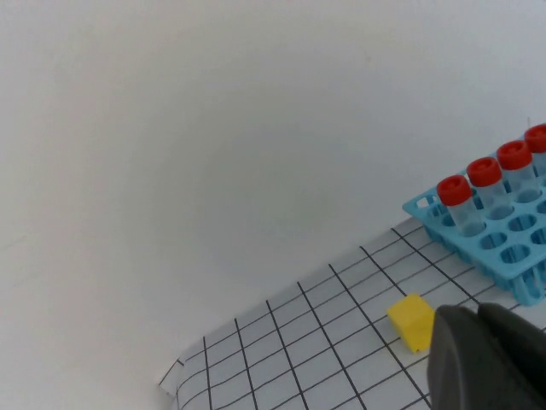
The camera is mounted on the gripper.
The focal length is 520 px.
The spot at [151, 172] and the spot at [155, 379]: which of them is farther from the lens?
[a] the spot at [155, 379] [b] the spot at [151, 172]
a
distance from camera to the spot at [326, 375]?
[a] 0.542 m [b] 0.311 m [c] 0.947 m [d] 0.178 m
a
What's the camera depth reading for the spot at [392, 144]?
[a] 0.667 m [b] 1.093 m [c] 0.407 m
a
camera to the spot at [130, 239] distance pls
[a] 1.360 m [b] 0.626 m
b
